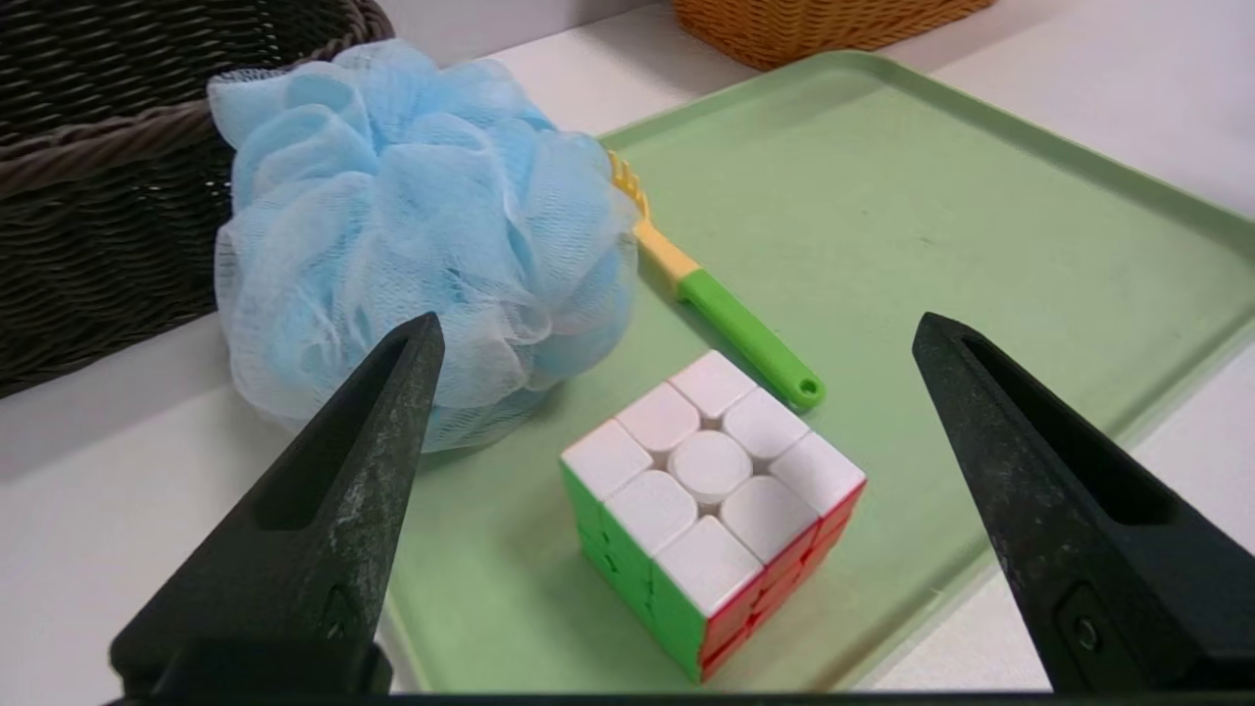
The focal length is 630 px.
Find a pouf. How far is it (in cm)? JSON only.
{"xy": [412, 226], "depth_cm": 16.7}
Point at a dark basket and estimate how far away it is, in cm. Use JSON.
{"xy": [97, 196], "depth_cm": 20.6}
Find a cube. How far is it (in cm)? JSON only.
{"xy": [710, 509], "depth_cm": 15.2}
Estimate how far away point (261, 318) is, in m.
0.164
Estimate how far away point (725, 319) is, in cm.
24.9
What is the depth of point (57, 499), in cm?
22.4
